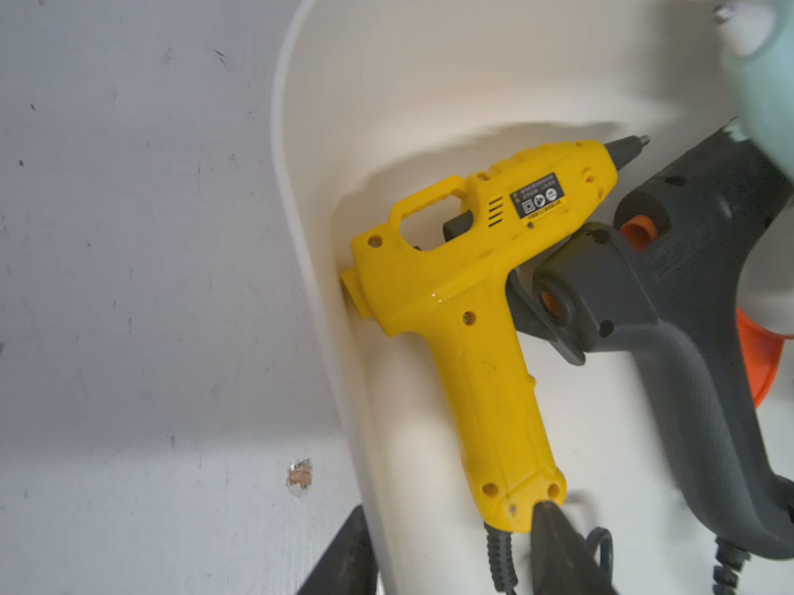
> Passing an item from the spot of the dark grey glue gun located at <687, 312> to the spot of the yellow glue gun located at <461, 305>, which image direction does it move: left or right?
Left
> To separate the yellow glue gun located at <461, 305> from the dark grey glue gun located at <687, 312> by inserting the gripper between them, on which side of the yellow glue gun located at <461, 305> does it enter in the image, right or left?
Right
